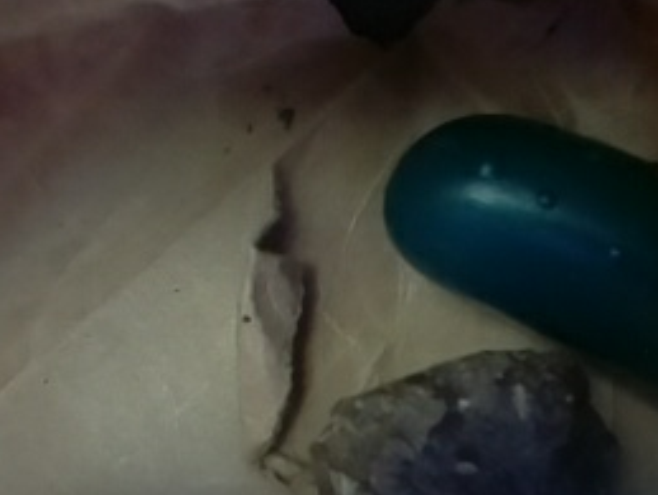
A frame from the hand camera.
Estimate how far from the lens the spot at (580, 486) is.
87 mm
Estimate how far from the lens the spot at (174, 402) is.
110 mm
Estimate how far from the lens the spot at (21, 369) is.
111 mm
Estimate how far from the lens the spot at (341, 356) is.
107 mm
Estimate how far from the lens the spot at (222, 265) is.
113 mm
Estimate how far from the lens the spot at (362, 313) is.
108 mm
